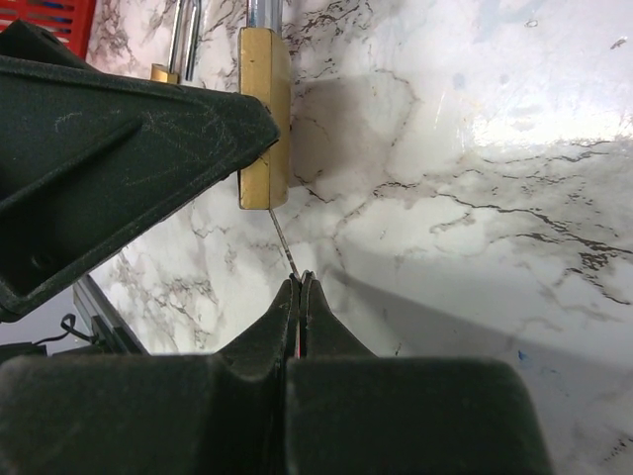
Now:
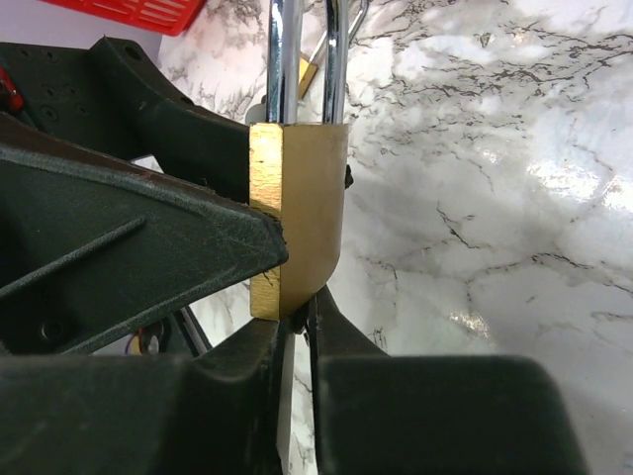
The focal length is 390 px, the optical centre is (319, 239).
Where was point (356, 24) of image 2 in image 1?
[195, 22]
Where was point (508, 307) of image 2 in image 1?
[369, 249]
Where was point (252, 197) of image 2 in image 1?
moved
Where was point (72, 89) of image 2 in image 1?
moved
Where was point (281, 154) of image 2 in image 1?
moved
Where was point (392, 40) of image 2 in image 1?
[224, 26]
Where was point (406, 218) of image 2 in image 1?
hidden
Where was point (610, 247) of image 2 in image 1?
[426, 158]
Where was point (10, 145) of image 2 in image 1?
moved
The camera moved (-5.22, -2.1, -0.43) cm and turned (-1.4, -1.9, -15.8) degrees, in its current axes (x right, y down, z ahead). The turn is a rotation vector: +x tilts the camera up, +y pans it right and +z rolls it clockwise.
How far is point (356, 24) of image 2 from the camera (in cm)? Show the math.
In image 1: (195, 22)
Lens distortion: small
Without the rotation = (195, 22) rotated by (1.4, 1.9, 15.8) degrees = (272, -13)
Parallax in x = 272 - 356 = -84 px
Pixels from centre = 272 - 319 = -47 px
Depth = (focal length * move right - pixels from centre * move ahead) / parallax = (390 * (-5.22) - (-47) * (-0.43)) / (-84) = (-2035.8 - 20.21) / (-84) = -2056.01 / (-84) = 24.5 cm
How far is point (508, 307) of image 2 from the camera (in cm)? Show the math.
In image 1: (369, 249)
Lens distortion: small
Without the rotation = (369, 249) rotated by (1.4, 1.9, 15.8) degrees = (379, 255)
Parallax in x = 379 - 508 = -129 px
Pixels from centre = 379 - 319 = 60 px
Depth = (focal length * move right - pixels from centre * move ahead) / parallax = (390 * (-5.22) - 60 * (-0.43)) / (-129) = (-2035.8 - (-25.8)) / (-129) = -2010 / (-129) = 15.6 cm
